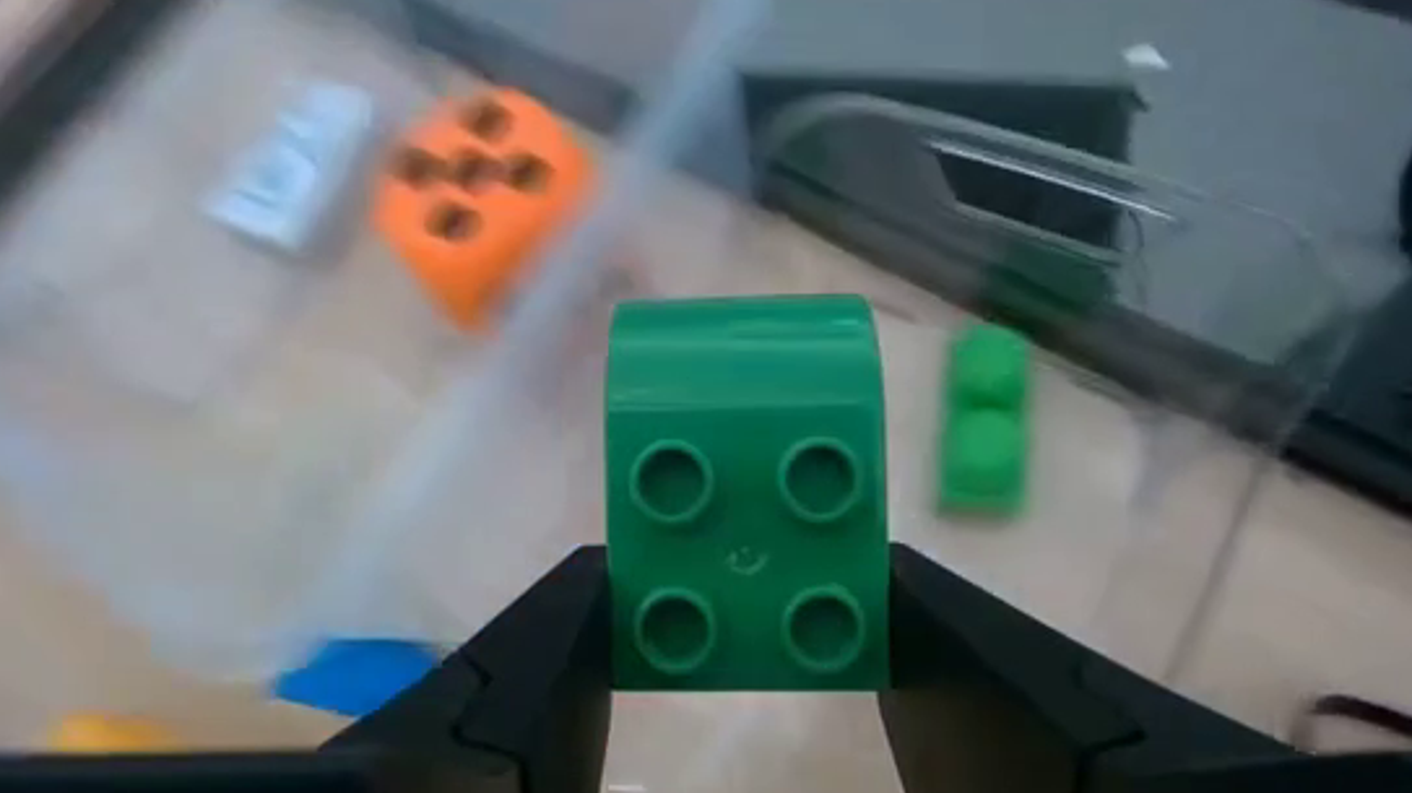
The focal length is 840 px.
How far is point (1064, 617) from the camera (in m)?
0.297
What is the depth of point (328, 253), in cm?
43.5
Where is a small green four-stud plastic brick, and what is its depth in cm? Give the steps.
Pixel: (745, 453)
Edge pixels: (747, 300), (747, 687)
Size in the image = 687 - 300 = 387 px
Actual size ≈ 4.3 cm
Depth = focal length · actual size / size in the image = 840 · 4.3 / 387 = 9.3 cm
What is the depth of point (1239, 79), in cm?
115.2
